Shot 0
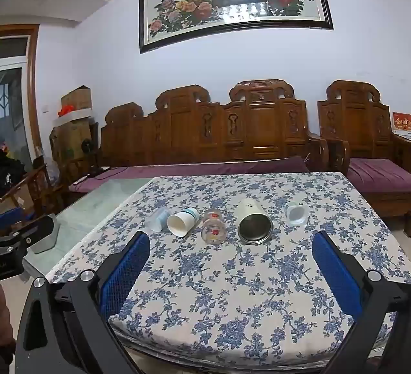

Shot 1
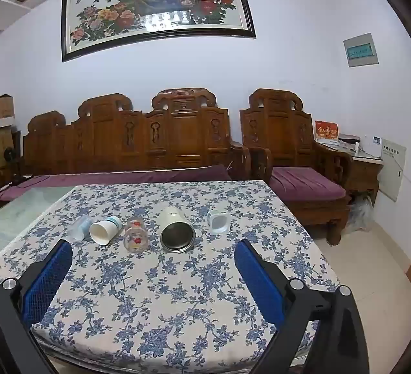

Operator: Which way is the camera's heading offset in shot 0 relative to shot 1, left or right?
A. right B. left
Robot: B. left
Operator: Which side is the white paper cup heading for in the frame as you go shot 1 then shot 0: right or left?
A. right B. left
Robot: A. right
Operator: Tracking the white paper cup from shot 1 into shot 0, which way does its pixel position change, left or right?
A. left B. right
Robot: B. right
